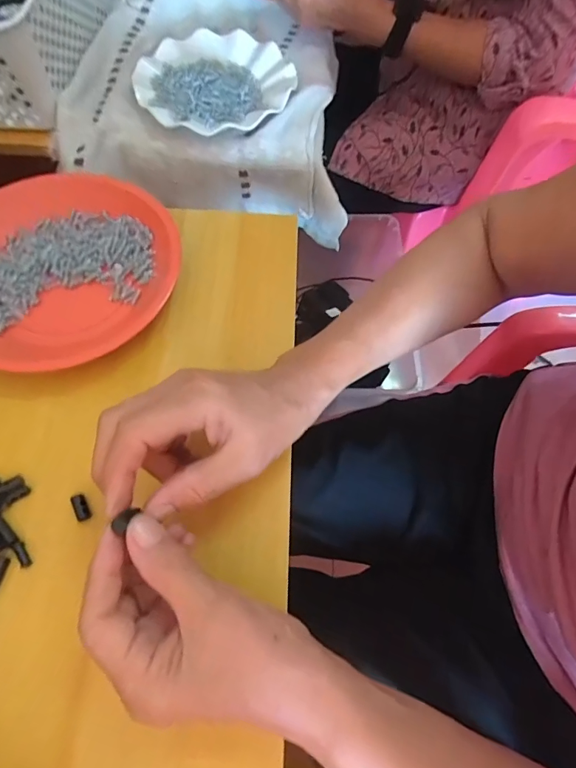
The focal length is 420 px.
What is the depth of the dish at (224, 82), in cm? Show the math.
Opposite edges: (131, 82), (297, 82)
Actual span ≈ 20.1 cm
Apparent span = 297 - 131 = 166 px
Depth = focal length × actual span / apparent span = 420 × 20.1 / 166 = 50.9 cm
